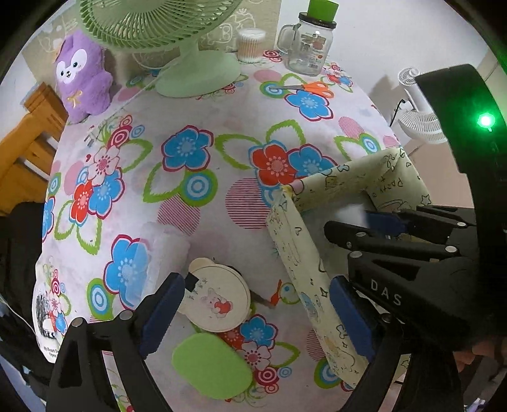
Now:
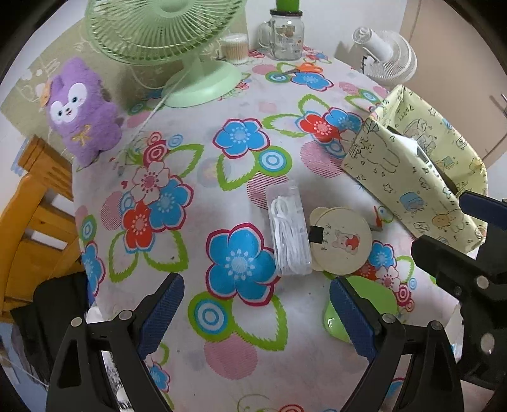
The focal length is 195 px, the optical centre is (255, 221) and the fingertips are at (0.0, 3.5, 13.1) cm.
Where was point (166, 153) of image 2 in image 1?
[125, 141]
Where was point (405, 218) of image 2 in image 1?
[306, 311]
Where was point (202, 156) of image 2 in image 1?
[146, 157]
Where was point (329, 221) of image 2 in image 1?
[207, 276]
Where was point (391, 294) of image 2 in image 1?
[248, 371]
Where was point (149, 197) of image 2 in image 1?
[96, 180]
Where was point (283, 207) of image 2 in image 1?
[159, 246]
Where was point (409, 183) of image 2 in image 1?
[308, 288]
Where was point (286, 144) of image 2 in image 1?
[221, 173]
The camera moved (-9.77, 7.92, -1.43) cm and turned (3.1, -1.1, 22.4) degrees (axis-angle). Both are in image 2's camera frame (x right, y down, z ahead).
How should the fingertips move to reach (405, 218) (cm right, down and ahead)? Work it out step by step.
In image 1: (306, 311)
Lens distortion: too large to triangulate
Depth by eye ≈ 19.3 cm
Right of the camera ≈ 18.9 cm
Down from the camera ≈ -0.3 cm
From the fingertips = (right, down, depth) − fingertips = (18.9, -0.3, 19.3) − (0.0, 3.5, 13.1) = (18.9, -3.8, 6.2) cm
Between the fingers? no
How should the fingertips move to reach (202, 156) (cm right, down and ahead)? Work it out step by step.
In image 1: (146, 157)
Lens distortion: too large to triangulate
Depth by eye ≈ 25.8 cm
Right of the camera ≈ -7.6 cm
Down from the camera ≈ -9.2 cm
From the fingertips = (right, down, depth) − fingertips = (-7.6, -9.2, 25.8) − (0.0, 3.5, 13.1) = (-7.6, -12.7, 12.7) cm
Between the fingers? no
